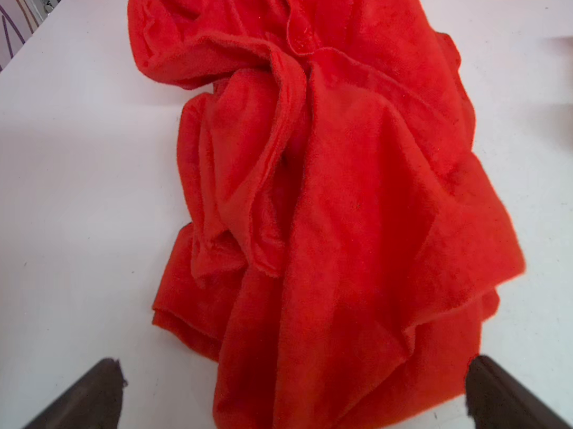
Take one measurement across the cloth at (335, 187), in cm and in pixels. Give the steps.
Physical span ≈ 14.4 cm
Edges: (177, 237), (471, 146)
Apparent span = √((471 - 177)² + (237 - 146)²) = 308 px
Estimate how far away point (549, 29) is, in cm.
31.8
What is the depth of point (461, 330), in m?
0.132
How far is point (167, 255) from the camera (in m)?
0.191
